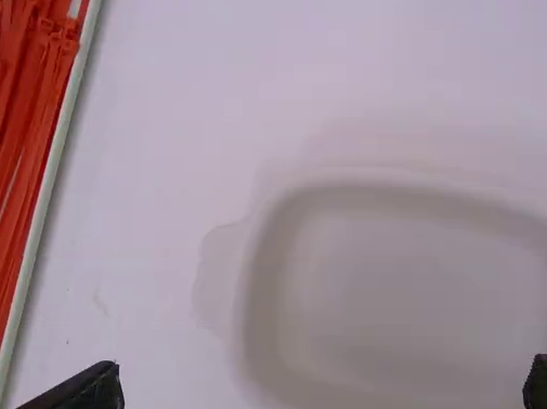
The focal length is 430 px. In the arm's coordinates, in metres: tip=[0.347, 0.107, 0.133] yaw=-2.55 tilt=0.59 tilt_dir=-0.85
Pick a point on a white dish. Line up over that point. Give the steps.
White dish: pixel (409, 288)
Spot straight below the gripper: (353, 319)
Offset right in the image ≈ 0.035 m
Offset up in the image ≈ 0.018 m
Image right, in the arm's axes = (cos(yaw), sin(yaw)) = (cos(-2.55), sin(-2.55)) = (-0.830, -0.558)
Image up, in the arm's axes = (-sin(yaw), cos(yaw)) = (0.558, -0.830)
Move = offset right × image right + offset up × image up = 0.035 × (-0.830, -0.558) + 0.018 × (0.558, -0.830) = (-0.019, -0.034) m
New position = tip + move = (0.347, 0.107) + (-0.019, -0.034) = (0.328, 0.073) m
Distance to move = √((-0.019)² + (-0.034)²) = 0.039 m
Lined up to begin with (within 0.02 m)? 0.039 ≥ 0.02, so no
